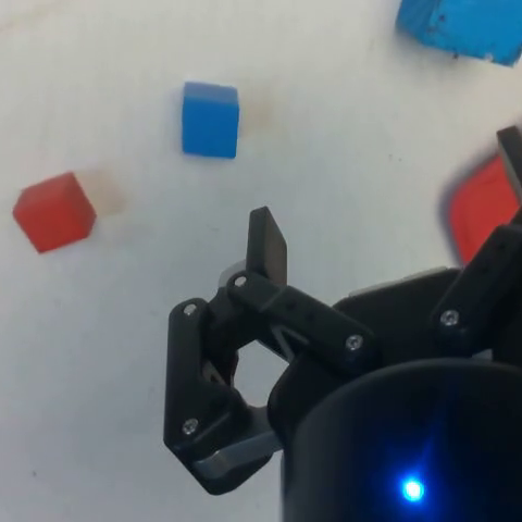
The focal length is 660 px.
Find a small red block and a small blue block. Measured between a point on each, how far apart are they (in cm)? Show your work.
Small red block: at (53, 211), depth ≈ 35.3 cm
Small blue block: at (210, 106), depth ≈ 33.2 cm
Gap in the image plane ≈ 10.0 cm
Depth gap = 35.3 − 33.2 = 2.1 cm
Distance = √(gap in the image plane² + depth gap²) = √(10.0² + 2.1²) = 10.2 cm
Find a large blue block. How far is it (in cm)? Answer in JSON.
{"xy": [491, 29], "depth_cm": 30.0}
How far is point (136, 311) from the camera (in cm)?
42.5
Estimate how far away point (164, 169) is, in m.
0.377
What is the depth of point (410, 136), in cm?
38.2
